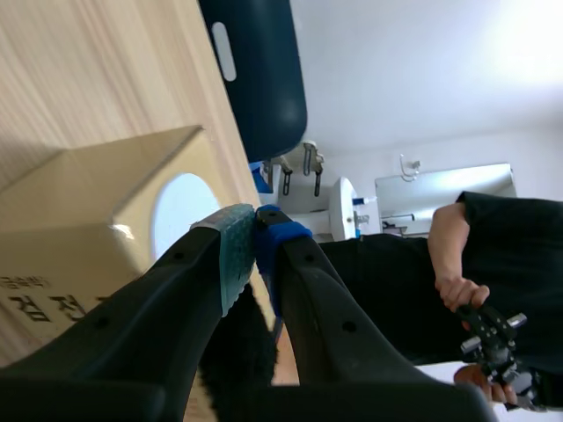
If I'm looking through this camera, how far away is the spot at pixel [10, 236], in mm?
145 millimeters
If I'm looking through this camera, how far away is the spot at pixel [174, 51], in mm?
391 millimeters
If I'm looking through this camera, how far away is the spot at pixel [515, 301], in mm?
787 millimeters
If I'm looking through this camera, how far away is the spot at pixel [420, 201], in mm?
2714 millimeters
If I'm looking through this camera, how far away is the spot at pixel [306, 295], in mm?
78 millimeters
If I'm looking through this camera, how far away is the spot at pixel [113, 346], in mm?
59 millimeters
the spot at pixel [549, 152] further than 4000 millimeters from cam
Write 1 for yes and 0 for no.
0
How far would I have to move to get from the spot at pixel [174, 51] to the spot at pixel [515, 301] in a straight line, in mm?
863 millimeters
